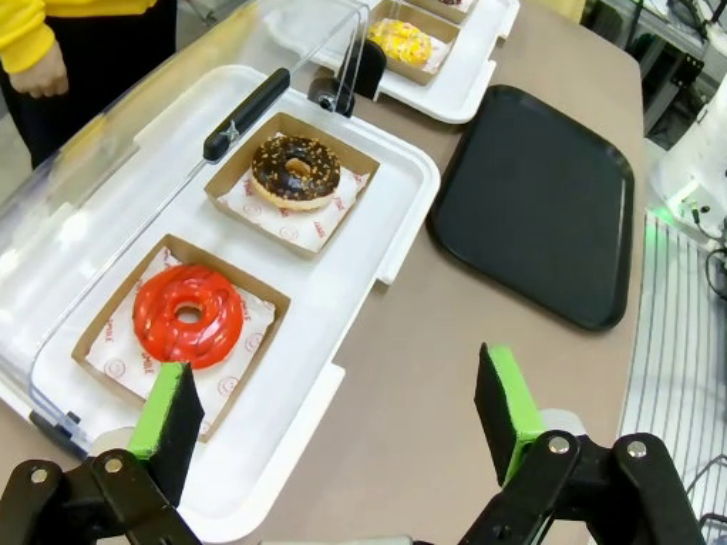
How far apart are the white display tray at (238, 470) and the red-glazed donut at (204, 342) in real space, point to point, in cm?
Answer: 10.6 centimetres
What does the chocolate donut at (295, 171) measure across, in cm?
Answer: 8.9 centimetres
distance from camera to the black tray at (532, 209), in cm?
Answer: 58.6 centimetres
